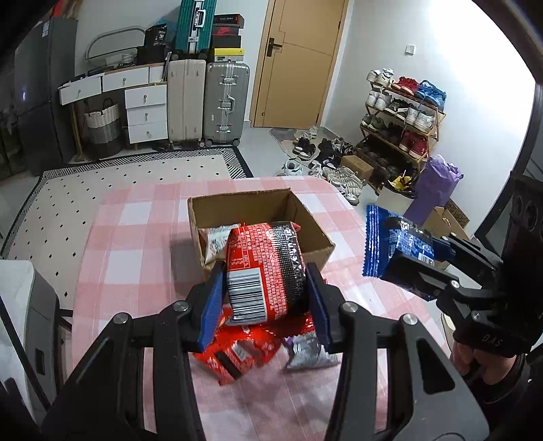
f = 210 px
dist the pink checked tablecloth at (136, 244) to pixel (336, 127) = 2.7 m.
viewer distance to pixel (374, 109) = 1.5 m.
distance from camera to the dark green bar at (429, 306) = Not in view.
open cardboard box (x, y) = (316, 237)
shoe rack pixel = (404, 112)
